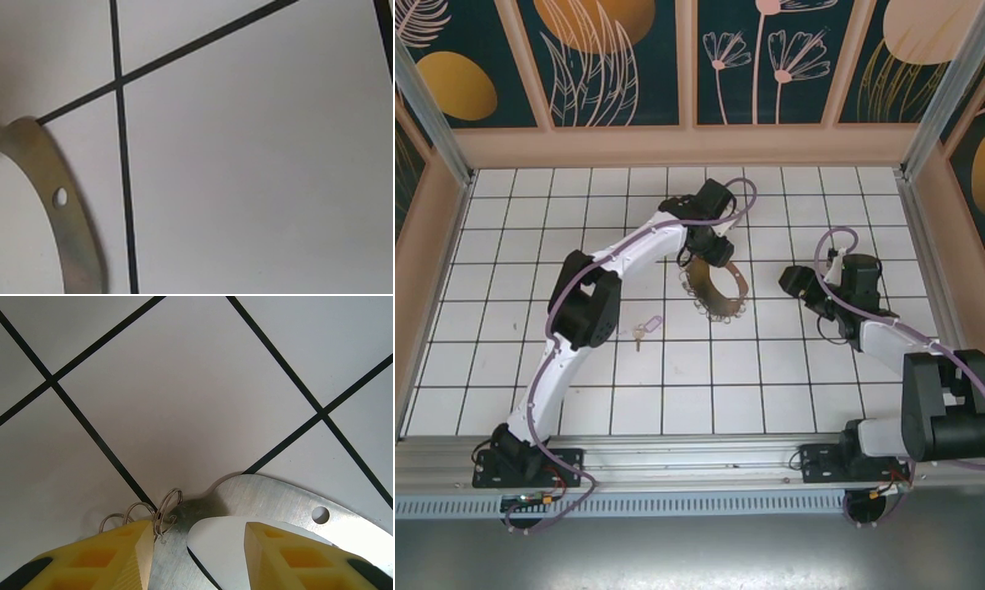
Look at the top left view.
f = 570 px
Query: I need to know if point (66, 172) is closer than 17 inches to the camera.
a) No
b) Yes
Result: b
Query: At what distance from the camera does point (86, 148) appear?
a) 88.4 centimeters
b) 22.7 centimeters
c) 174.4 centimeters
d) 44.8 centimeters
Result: b
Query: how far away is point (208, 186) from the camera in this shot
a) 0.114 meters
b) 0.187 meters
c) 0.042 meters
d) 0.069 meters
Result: b
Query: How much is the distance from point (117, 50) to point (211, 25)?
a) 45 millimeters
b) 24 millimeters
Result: a
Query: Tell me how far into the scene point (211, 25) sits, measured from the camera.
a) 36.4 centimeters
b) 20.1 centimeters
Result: b
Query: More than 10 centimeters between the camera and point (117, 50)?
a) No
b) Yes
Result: b
